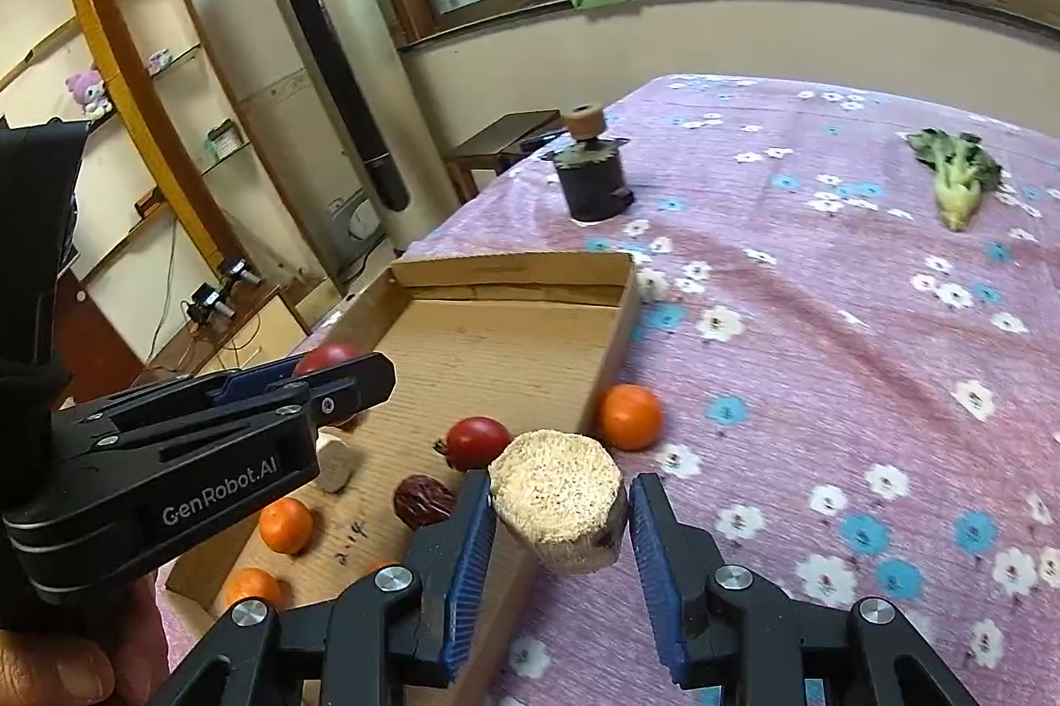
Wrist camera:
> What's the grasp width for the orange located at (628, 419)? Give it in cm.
3.2 cm
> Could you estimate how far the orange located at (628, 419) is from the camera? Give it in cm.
23.0 cm
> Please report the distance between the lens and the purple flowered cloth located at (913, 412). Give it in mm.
201 mm
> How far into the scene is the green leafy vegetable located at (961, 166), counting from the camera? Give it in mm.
295 mm
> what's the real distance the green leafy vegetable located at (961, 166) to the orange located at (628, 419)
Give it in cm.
37.6 cm
